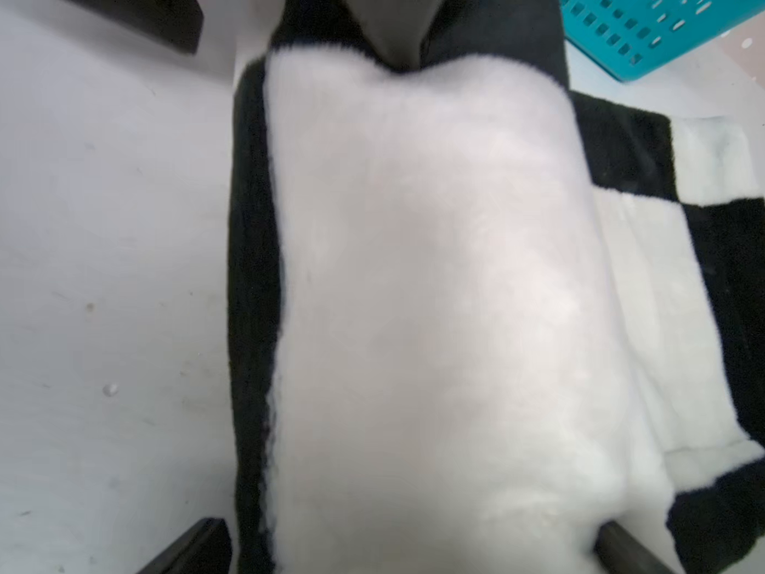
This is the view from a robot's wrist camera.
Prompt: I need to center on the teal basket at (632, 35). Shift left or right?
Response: right

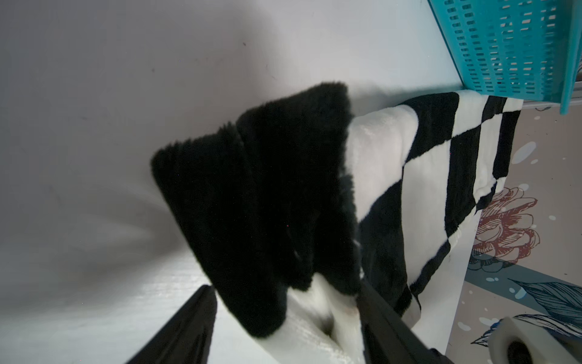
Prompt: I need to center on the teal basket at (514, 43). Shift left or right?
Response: right

